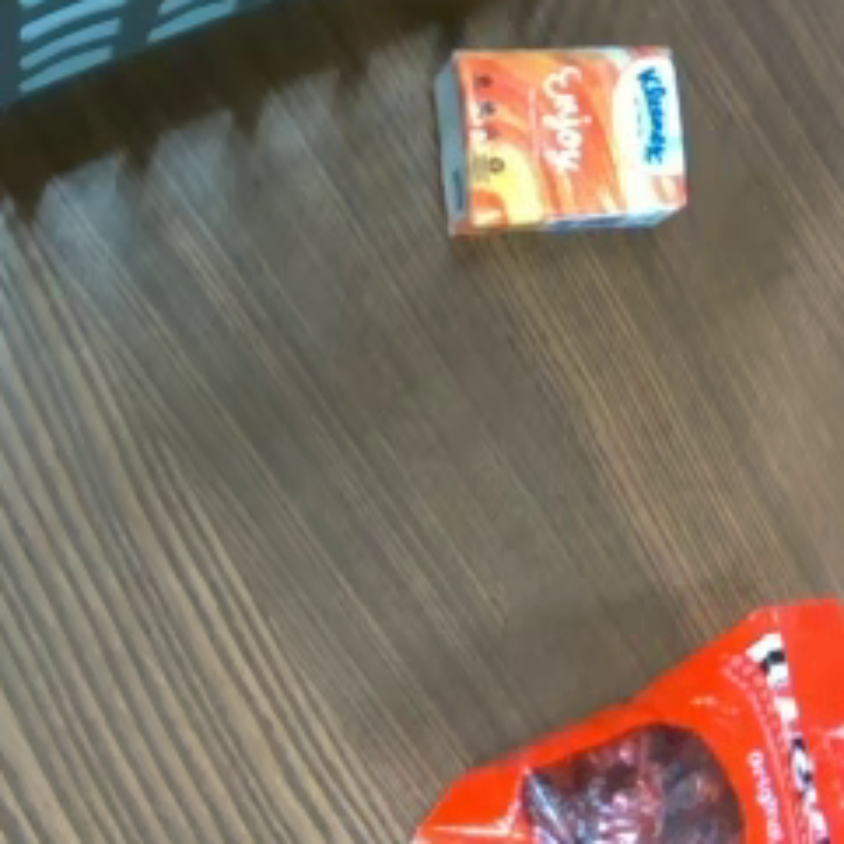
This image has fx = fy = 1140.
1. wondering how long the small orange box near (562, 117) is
I make the small orange box near (562, 117) about 7.6 cm.
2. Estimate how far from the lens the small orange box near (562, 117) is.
34.6 cm.
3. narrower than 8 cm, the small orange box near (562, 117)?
yes
